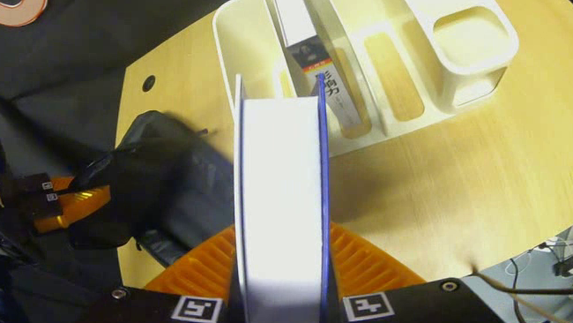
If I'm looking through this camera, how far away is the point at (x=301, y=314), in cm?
approx. 10.6 centimeters
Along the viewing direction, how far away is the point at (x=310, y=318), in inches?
approx. 4.2 inches
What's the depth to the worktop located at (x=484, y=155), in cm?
approx. 33.3 centimeters
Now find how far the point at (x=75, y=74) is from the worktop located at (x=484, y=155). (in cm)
approx. 118.2 centimeters
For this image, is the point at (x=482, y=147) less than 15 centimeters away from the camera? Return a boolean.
false
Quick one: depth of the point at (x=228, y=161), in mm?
approx. 509 millimeters
